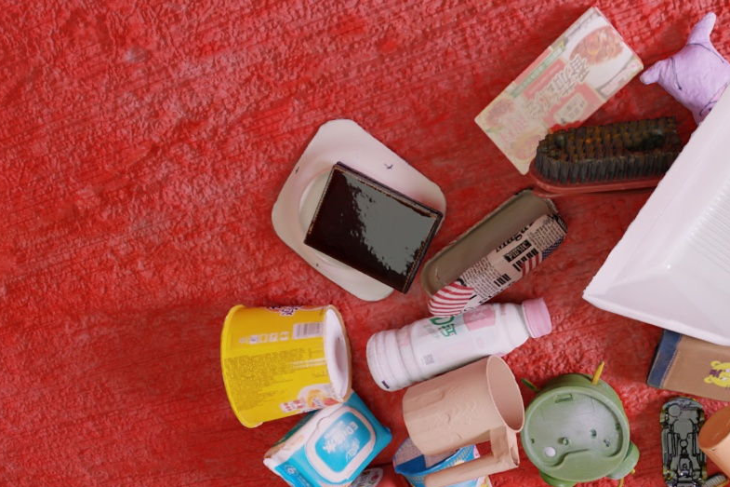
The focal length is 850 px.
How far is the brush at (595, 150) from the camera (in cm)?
80.6
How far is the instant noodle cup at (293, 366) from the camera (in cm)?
93.6
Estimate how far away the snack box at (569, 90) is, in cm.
81.5
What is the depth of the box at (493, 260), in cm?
85.8
